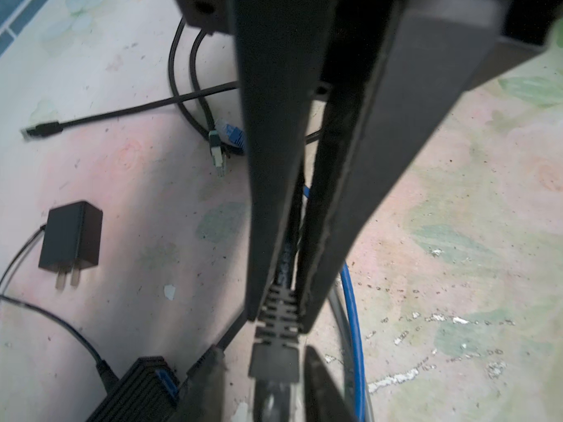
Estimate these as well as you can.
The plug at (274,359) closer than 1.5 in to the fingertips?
yep
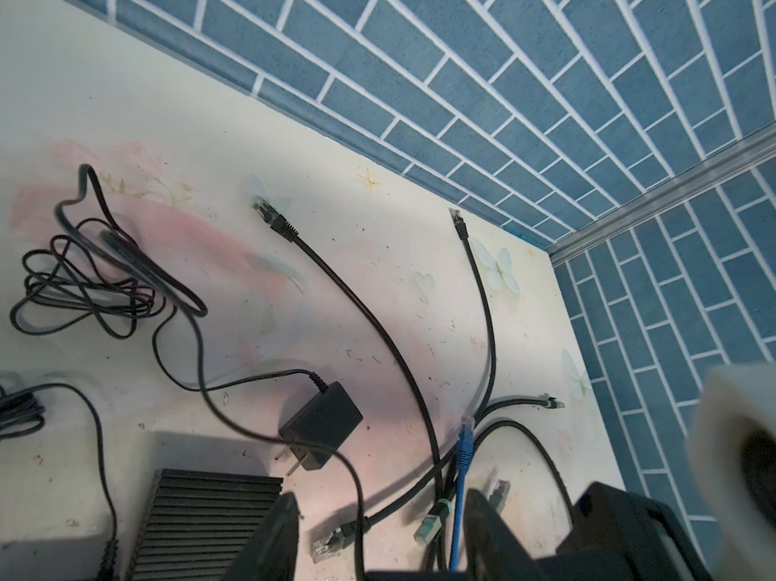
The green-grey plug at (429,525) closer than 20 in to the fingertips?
yep
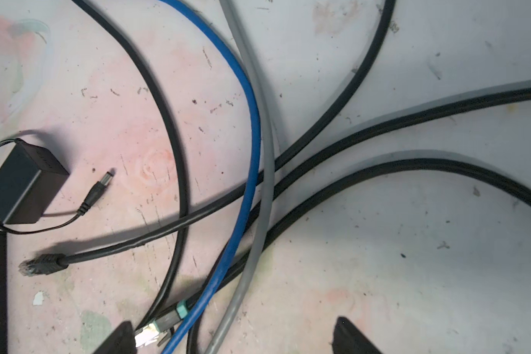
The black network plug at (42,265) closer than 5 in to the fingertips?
nope
